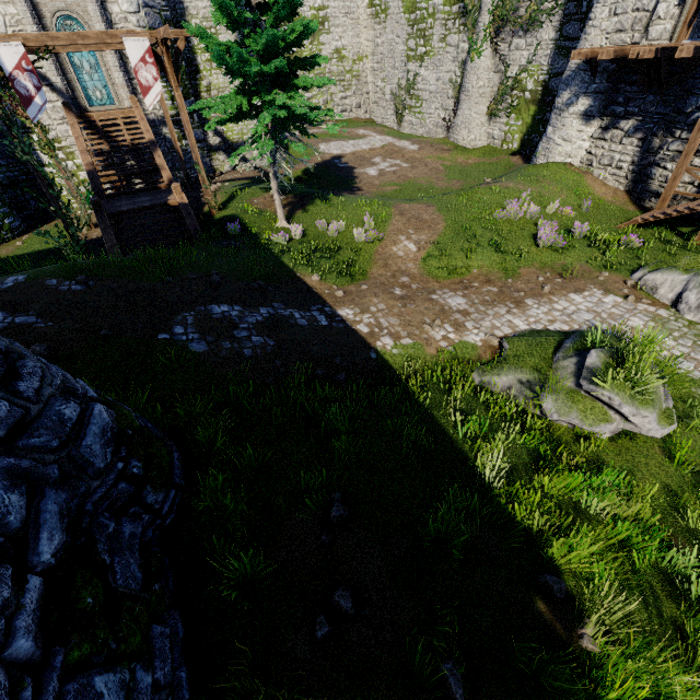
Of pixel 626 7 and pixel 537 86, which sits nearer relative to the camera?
pixel 626 7

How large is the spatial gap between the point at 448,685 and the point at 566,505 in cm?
354

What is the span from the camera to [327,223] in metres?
16.7

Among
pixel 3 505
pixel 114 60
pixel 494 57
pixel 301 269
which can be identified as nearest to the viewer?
pixel 3 505

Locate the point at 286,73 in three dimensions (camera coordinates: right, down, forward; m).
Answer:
(-2.54, -10.96, 13.89)

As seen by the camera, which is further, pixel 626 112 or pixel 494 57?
pixel 494 57

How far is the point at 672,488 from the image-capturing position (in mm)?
6844

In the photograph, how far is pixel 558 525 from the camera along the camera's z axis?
5.46 metres

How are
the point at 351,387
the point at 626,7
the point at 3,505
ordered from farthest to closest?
the point at 626,7
the point at 351,387
the point at 3,505

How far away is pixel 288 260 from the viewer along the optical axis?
1285 centimetres

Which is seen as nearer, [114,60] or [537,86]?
[114,60]

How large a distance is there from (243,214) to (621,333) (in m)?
15.5

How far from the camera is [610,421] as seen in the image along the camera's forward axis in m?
7.45

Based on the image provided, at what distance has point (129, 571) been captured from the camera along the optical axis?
13.3 feet

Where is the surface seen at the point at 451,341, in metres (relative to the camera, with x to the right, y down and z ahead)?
(3.01, -0.24, 10.42)

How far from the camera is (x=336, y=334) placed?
10102mm

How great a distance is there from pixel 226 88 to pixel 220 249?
19375mm

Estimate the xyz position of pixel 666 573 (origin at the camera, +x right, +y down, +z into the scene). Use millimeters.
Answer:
(4799, 3390, 5305)

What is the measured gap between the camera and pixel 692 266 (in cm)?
1158

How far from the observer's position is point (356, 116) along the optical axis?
123 feet

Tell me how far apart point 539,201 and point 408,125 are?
22.8 metres

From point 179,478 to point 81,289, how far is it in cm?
645

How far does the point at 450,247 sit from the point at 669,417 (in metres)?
9.32
